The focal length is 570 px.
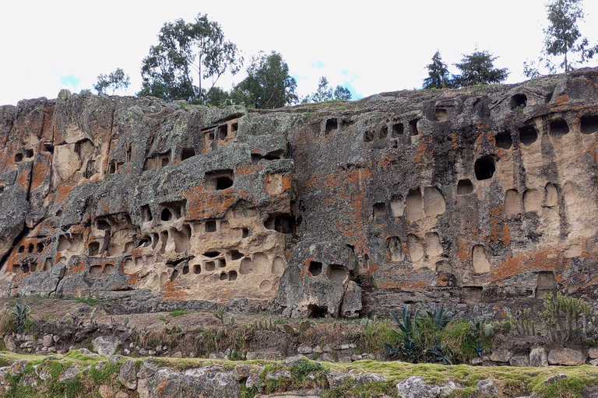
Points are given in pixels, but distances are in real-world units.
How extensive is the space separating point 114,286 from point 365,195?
11267 millimetres

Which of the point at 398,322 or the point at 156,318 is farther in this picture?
the point at 156,318

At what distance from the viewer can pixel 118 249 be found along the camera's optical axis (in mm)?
26500

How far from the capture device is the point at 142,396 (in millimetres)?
8148

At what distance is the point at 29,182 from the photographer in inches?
1222

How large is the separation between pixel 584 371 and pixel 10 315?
1788 cm

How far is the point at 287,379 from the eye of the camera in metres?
7.57

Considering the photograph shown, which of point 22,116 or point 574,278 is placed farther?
point 22,116

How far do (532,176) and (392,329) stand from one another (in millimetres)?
8908

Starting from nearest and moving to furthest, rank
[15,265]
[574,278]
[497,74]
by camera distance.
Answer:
[574,278]
[15,265]
[497,74]

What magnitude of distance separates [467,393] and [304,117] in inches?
793

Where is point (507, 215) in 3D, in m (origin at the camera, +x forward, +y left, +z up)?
(19.80, -7.25, -0.58)

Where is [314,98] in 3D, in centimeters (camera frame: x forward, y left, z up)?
(4669, -131, 828)

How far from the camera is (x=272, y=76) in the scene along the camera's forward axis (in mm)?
41438

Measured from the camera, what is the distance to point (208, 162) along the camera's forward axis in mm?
23875

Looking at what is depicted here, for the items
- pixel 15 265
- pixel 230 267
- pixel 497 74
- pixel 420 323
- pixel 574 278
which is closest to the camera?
pixel 420 323

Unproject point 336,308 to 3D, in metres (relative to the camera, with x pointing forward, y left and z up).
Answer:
(18.67, -1.24, -3.59)

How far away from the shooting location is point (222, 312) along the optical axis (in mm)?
17219

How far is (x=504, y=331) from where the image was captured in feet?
45.6

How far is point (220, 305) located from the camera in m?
21.4

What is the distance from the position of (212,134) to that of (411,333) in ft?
51.7

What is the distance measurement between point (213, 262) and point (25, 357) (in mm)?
13379
